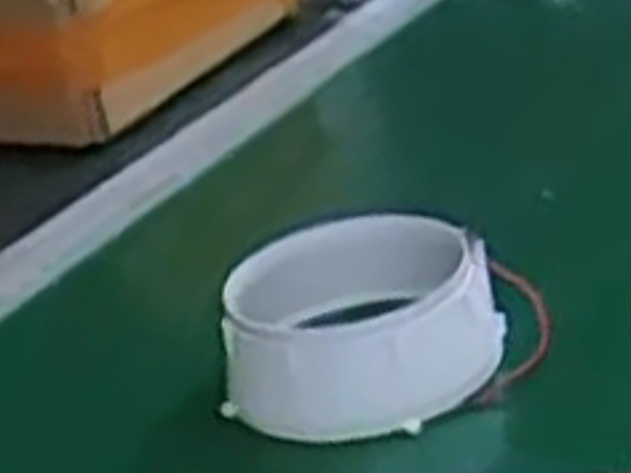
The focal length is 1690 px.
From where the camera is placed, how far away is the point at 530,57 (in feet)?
4.304

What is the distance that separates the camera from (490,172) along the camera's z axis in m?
1.389

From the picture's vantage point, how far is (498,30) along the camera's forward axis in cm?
131.0

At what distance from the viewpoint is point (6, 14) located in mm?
1062

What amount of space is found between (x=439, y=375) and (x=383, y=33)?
0.608 meters

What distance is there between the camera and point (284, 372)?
72.7 centimetres

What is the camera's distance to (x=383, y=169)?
1.377 metres

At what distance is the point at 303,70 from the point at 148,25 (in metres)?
0.187

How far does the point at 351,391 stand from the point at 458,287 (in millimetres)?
68

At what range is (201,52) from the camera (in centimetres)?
115.9

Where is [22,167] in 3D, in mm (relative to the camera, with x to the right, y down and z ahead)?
(-185, -45, 1093)

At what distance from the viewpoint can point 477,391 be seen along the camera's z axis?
29.12 inches

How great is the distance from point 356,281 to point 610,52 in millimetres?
538

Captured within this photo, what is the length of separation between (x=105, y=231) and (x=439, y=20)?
397mm

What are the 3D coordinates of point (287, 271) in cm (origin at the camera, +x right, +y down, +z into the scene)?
(-1.3, 1.6, 81.1)

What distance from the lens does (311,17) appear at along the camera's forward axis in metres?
1.257

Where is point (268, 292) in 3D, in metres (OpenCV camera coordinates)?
(-0.022, 0.027, 0.822)

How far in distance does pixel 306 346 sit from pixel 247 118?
19.36 inches
